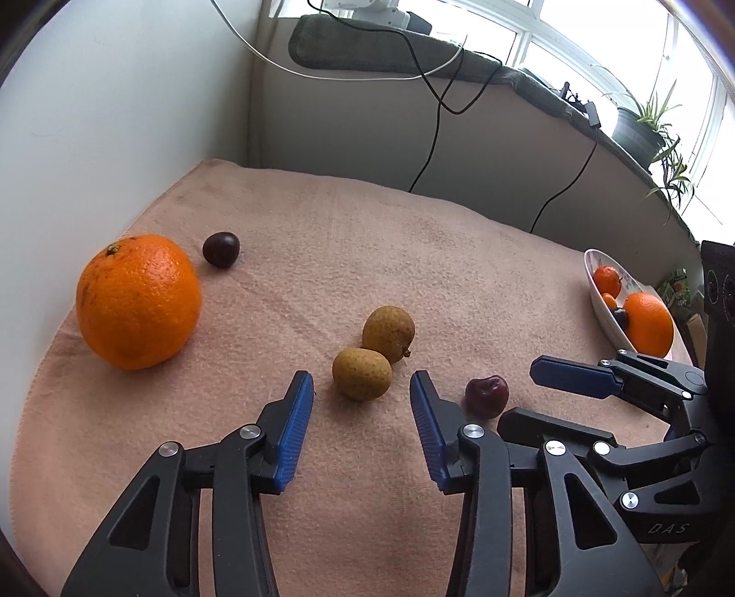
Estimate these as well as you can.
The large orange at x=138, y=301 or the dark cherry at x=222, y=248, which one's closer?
the large orange
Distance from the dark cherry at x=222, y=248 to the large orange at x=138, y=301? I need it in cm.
7.7 cm
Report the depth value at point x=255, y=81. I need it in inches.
11.3 in
